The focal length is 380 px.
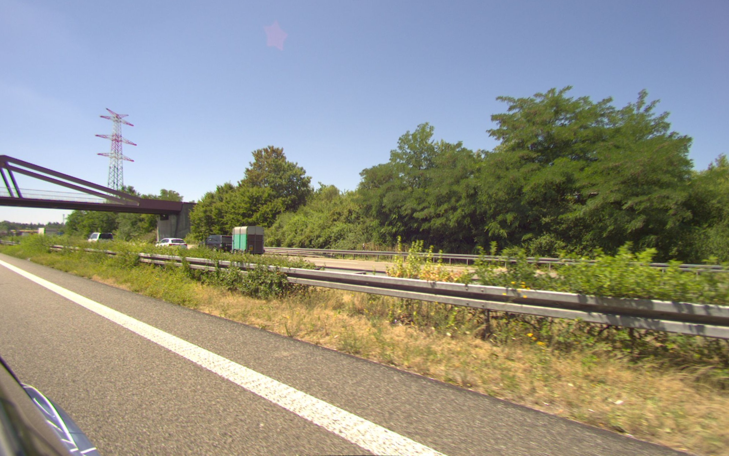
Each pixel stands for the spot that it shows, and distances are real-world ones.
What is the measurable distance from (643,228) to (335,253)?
2238cm

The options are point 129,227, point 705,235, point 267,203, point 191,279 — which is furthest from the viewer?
point 129,227

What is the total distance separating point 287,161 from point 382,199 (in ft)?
85.9

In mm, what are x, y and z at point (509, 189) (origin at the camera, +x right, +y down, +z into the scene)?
(10038, -2415, 25273)

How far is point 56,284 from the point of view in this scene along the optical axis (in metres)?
11.3

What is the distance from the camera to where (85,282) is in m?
11.7

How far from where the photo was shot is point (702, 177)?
21.5 meters

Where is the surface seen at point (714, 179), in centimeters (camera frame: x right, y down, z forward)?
(1962, -251, 2090)

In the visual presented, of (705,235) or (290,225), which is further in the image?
(290,225)

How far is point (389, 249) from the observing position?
33.2 meters

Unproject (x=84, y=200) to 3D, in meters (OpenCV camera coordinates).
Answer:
(-43.95, -4.15, 60.76)

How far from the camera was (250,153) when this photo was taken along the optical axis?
58.2 metres

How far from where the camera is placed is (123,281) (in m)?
11.3

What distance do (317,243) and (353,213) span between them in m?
4.90

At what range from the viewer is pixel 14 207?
5377 centimetres

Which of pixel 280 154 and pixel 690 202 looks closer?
pixel 690 202

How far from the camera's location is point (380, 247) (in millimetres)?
34528

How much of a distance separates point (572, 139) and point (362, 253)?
17.5 m

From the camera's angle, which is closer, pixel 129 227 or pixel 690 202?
pixel 690 202

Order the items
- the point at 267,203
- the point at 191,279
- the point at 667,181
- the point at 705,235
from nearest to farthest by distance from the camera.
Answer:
the point at 191,279 < the point at 705,235 < the point at 667,181 < the point at 267,203

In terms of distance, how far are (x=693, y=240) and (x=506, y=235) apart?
9547 mm

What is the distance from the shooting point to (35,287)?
34.6 ft

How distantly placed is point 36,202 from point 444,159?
5438cm
